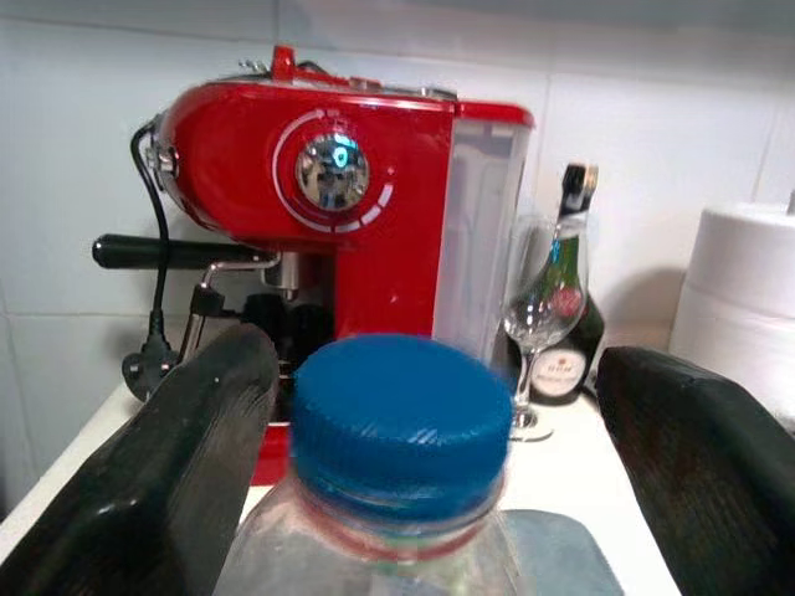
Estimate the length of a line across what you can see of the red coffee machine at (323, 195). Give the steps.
Physical size ~ 26.0 cm
Endpoints: (149, 151), (507, 243)
Apparent size = sqrt((507 - 149)**2 + (243 - 151)**2) = 370 px
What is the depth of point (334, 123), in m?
0.30
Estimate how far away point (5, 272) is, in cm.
49.3
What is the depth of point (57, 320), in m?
0.52
